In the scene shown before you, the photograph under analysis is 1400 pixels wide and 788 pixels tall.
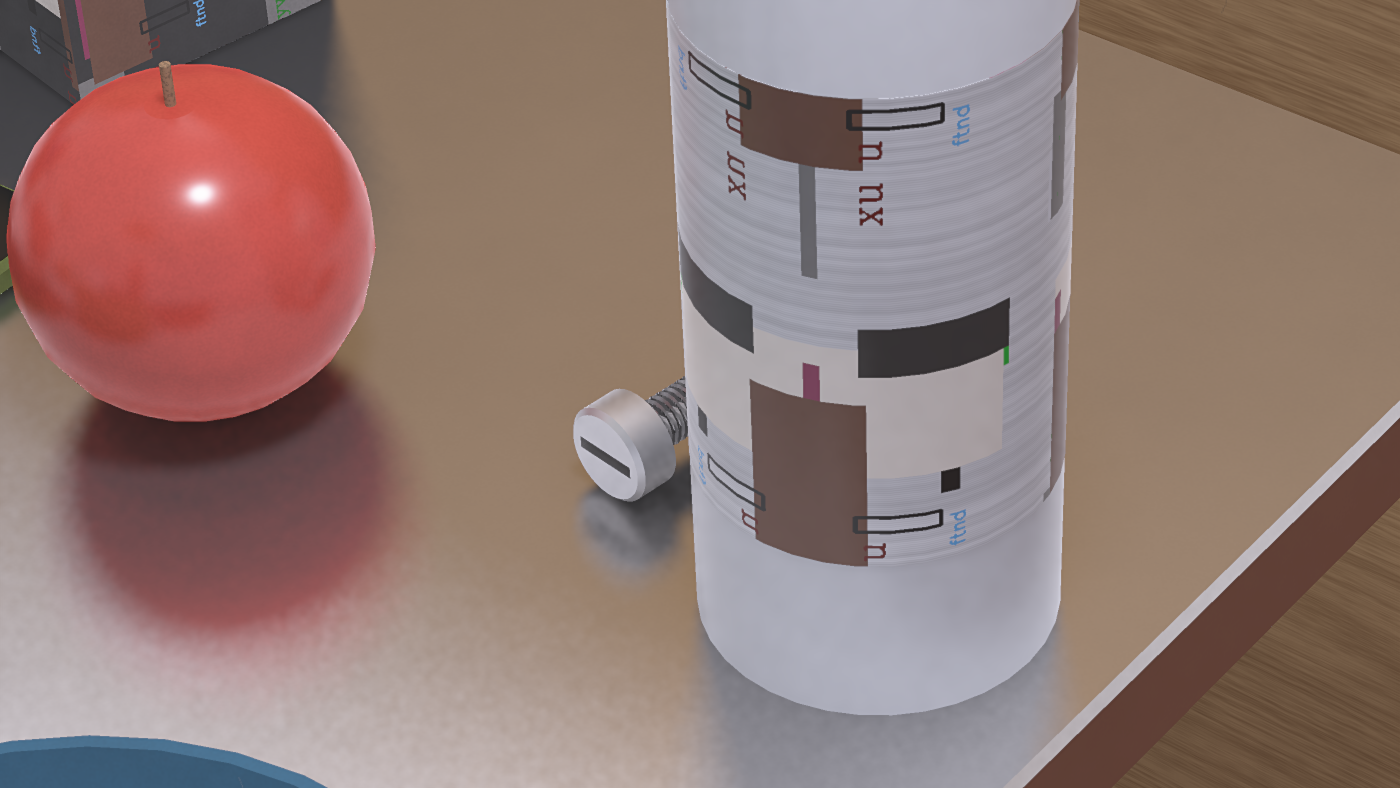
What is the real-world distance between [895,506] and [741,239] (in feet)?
0.212

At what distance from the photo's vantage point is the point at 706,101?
2.212ft

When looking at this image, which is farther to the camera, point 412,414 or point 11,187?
point 11,187

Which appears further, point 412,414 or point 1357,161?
point 1357,161

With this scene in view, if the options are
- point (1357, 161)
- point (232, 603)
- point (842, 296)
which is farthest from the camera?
point (1357, 161)

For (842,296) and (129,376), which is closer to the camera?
(842,296)

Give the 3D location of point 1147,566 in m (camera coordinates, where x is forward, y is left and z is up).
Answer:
(0.781, -0.094, -0.036)

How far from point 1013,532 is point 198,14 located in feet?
1.000

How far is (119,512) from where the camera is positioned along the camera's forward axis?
2.648 feet

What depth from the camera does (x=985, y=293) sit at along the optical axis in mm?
688

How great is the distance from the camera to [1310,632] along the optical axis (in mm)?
1125

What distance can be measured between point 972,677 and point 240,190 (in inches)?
7.31

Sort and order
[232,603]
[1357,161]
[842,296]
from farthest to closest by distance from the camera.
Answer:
[1357,161], [232,603], [842,296]

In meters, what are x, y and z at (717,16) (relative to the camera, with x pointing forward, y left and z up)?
(0.659, -0.003, 0.067)

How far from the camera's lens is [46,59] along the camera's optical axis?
36.62 inches

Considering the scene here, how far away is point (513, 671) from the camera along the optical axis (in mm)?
763

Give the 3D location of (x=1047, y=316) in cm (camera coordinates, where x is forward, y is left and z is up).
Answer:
(70.7, -6.6, 1.5)

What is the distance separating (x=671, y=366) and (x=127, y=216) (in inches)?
5.17

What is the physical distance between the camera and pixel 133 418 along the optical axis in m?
0.832

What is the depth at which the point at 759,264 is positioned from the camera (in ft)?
2.252

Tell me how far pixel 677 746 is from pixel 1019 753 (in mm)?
68

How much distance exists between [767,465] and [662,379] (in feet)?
0.402

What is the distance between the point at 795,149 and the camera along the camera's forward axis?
665 millimetres
